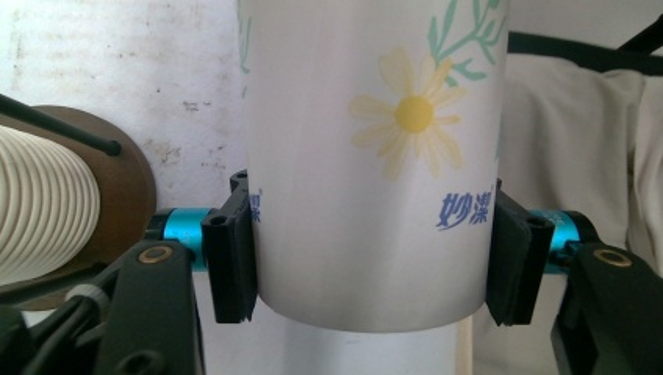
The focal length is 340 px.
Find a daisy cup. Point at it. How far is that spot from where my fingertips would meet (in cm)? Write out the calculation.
Where the fingertips would meet: pixel (360, 209), depth ≈ 11.4 cm
Daisy cup: pixel (374, 157), depth ≈ 5.4 cm
Ahead = object depth - fingertip depth = 5.4 - 11.4 = -6.0 cm
Right of the fingertips ≈ -0.3 cm
Down from the fingertips ≈ -1.2 cm
Straight-line distance = √(ahead² + right² + down²) = √((-6.0)² + (-0.3)² + (-1.2)²) = 6.1 cm
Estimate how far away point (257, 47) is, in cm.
5.9
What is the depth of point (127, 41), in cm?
19.9
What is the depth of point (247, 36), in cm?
6.0
